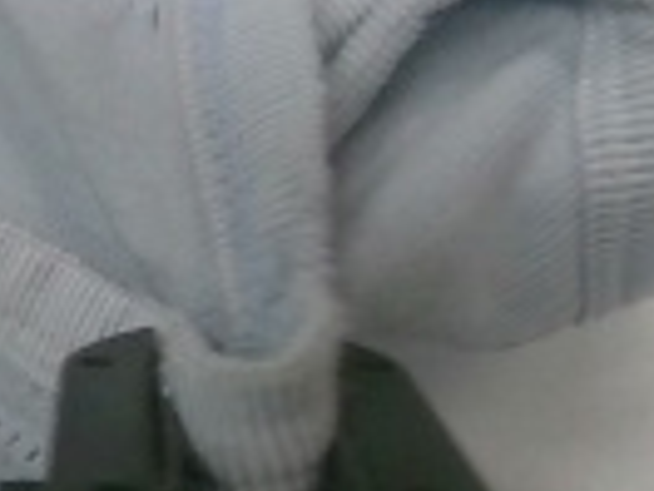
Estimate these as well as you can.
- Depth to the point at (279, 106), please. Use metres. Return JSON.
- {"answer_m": 0.092}
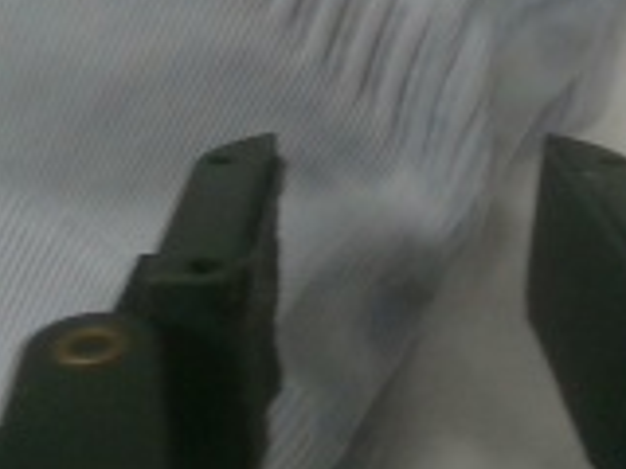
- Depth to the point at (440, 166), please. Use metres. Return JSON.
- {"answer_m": 0.125}
